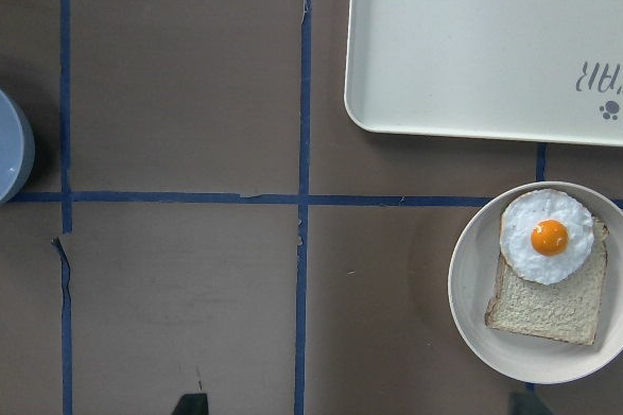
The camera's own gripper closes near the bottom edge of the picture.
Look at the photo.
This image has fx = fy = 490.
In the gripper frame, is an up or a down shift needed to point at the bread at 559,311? down
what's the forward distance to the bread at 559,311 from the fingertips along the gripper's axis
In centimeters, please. 32.6
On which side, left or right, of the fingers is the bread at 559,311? right
